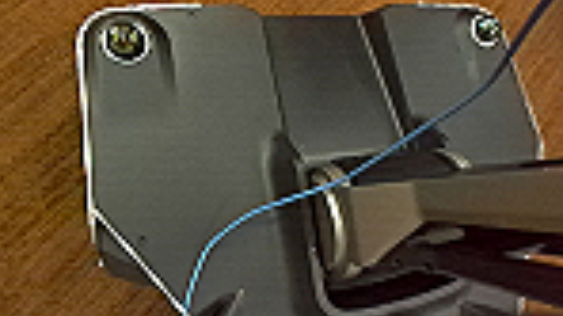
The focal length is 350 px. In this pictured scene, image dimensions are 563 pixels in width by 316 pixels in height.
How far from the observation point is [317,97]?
20.23 inches

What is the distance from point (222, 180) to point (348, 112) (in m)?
0.224

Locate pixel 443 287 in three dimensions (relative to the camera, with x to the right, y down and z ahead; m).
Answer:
(0.195, 0.157, 0.412)

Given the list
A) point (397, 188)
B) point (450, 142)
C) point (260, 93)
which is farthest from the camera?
point (450, 142)

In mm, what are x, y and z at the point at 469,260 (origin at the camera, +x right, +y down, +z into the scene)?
(136, 74, 246)

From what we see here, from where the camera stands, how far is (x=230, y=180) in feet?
1.355

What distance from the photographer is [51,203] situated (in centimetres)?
63.0

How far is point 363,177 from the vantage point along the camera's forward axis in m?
0.365

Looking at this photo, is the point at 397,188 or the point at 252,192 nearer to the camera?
the point at 397,188

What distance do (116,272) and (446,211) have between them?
348mm

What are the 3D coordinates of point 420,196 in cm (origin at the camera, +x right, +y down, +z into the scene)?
(10.7, 2.9, 26.3)

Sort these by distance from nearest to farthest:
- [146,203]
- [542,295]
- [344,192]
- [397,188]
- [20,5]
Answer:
[542,295] → [397,188] → [344,192] → [146,203] → [20,5]

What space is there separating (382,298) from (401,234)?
0.517ft

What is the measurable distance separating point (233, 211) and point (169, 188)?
79 mm

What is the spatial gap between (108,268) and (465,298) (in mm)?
454

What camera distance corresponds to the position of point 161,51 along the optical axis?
17.11 inches

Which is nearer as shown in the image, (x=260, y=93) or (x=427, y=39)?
(x=260, y=93)

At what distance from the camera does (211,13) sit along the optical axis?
1.530ft

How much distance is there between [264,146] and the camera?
43.2 centimetres

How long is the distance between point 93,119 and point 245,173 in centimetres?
18.4

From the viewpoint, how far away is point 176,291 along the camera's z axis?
1.220 ft

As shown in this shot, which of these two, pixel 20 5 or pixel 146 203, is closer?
pixel 146 203

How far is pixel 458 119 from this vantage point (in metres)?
0.526
